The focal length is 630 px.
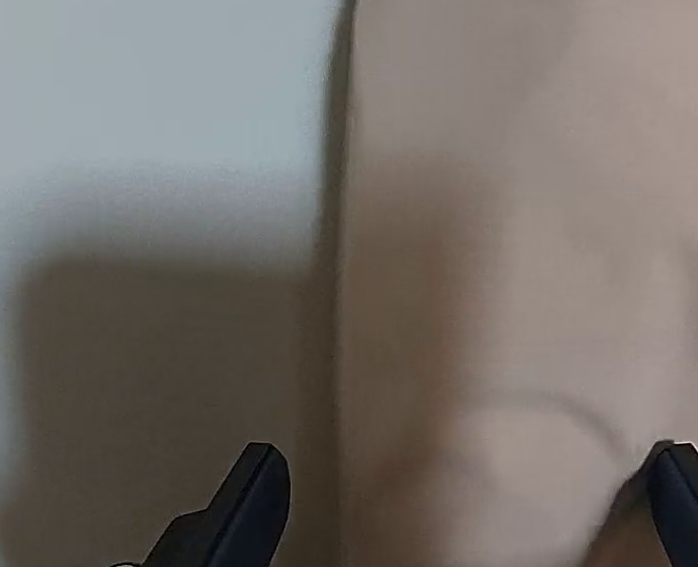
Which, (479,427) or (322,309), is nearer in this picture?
(479,427)

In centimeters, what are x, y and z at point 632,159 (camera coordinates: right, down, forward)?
(4.6, -2.1, 9.4)

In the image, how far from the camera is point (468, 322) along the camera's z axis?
9.9 centimetres

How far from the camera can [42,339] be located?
0.132 m

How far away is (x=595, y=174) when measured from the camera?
0.095 m

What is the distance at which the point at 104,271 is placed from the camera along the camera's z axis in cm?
13.6

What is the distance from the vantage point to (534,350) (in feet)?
0.315

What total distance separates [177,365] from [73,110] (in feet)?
0.213

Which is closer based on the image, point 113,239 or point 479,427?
point 479,427

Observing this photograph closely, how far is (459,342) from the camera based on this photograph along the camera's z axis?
100 millimetres

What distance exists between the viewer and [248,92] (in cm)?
14.9

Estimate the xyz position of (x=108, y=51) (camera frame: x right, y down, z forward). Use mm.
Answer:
(-61, -55, 138)

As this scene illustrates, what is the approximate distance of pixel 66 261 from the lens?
0.134 meters

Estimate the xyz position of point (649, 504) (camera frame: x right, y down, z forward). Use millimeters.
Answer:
(52, 40, 96)

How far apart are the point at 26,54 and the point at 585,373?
14.2 cm

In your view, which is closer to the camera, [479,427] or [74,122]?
[479,427]

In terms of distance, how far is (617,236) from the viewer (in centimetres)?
9.5

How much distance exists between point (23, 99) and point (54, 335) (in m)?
0.056

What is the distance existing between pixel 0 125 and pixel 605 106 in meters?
0.132

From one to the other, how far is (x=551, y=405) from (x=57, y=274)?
0.358ft
